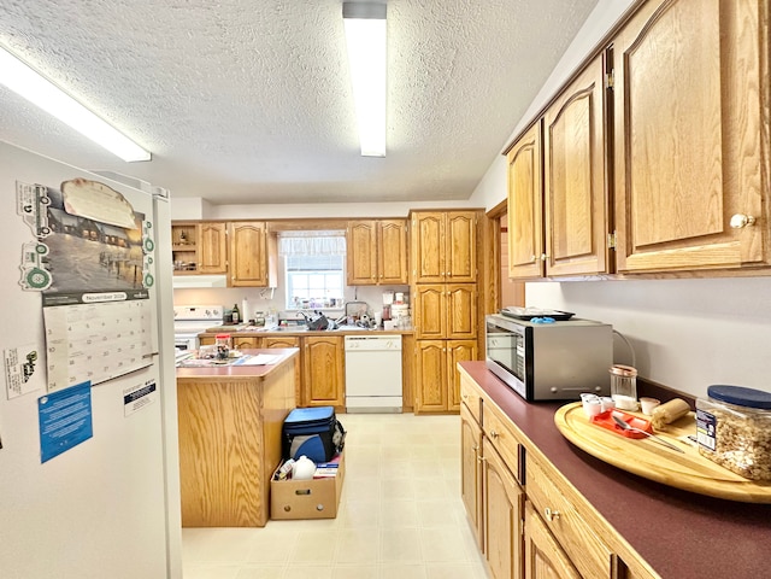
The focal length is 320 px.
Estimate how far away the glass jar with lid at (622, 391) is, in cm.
117.1
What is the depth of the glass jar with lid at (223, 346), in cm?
230.3
